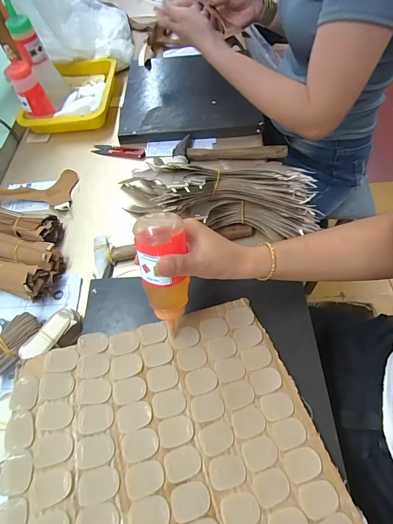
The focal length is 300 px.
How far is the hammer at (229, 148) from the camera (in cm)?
59.3
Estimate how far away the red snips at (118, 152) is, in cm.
62.2
